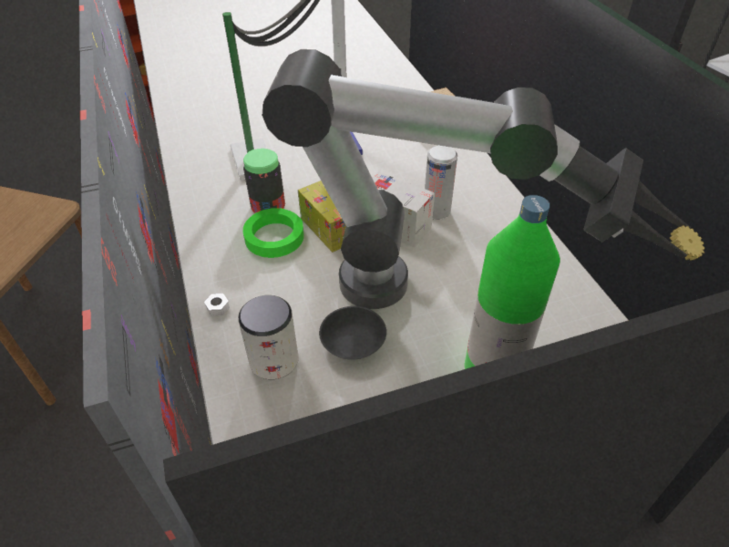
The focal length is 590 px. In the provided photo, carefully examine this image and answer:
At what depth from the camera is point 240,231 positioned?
1.097 m

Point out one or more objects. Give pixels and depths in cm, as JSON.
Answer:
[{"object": "can", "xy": [269, 336], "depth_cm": 79.3}, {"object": "bottle", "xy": [514, 286], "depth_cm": 69.2}]

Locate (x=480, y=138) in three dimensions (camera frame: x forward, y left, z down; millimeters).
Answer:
(783, -154, -179)

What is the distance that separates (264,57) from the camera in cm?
158.0

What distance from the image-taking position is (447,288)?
99.1 centimetres

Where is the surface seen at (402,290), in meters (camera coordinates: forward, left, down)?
(0.958, -0.061, 0.027)

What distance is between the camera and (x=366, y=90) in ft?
2.454

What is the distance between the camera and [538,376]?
546 millimetres

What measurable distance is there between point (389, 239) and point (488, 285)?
7.39 inches

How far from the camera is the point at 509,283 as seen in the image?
69.1 cm

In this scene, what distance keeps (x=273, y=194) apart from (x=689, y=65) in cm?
80.5

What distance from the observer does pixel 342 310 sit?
929mm

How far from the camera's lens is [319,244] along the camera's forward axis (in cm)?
106.9

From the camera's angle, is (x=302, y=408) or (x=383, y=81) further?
(x=383, y=81)

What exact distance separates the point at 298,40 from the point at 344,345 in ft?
3.531

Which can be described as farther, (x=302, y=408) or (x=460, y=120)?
(x=302, y=408)

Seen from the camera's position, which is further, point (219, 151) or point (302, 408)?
point (219, 151)

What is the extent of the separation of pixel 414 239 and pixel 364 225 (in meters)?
0.212
